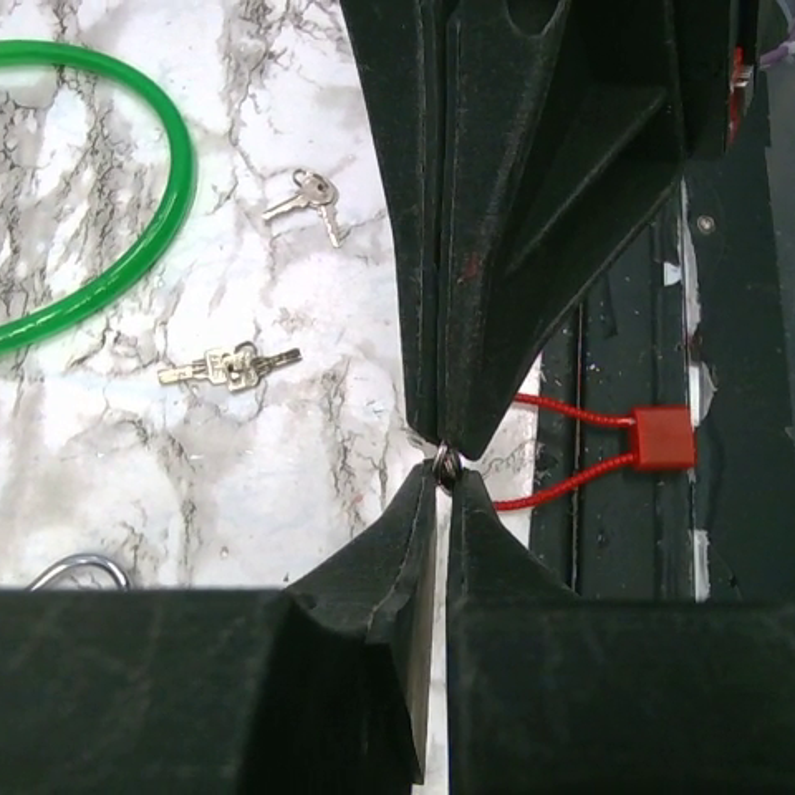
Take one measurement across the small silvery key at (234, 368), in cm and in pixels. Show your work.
Real size ≈ 7.1 cm
Edge pixels: (165, 385), (300, 352)
Apparent size = √((300 - 165)² + (385 - 352)²) = 139 px
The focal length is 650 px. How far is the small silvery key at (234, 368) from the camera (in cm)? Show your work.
Distance = focal length × real size / apparent size = 650 × 7.1 / 139 = 33.2 cm
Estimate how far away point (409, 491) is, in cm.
12.8
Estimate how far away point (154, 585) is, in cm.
30.6
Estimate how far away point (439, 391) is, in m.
0.125
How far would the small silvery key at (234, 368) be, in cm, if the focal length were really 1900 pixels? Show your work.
Distance = focal length × real size / apparent size = 1900 × 7.1 / 139 = 97.1 cm
